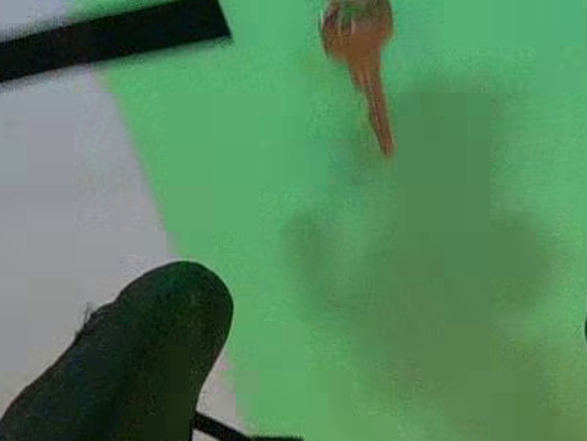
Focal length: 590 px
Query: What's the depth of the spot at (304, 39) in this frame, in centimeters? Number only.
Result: 19.3
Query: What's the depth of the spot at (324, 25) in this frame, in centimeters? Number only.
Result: 18.5
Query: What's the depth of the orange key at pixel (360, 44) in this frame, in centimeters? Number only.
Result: 18.5
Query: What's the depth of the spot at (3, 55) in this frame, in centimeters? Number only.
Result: 22.5
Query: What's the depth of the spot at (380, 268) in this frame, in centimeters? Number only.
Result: 24.1
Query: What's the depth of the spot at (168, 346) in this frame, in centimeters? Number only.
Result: 8.0
